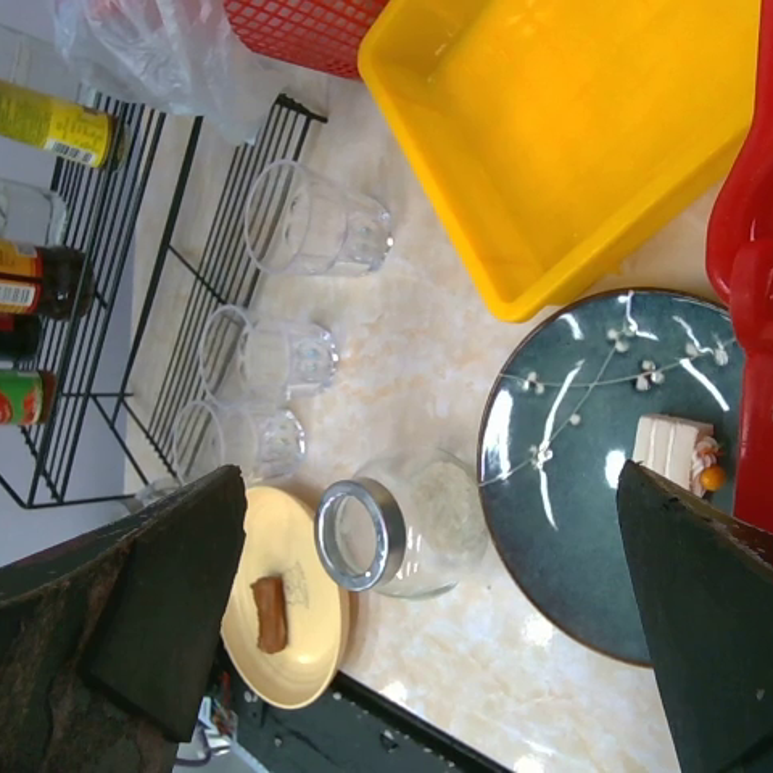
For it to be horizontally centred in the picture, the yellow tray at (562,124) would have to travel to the left.
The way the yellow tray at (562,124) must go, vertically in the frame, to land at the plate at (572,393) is down.
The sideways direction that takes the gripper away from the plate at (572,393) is left.
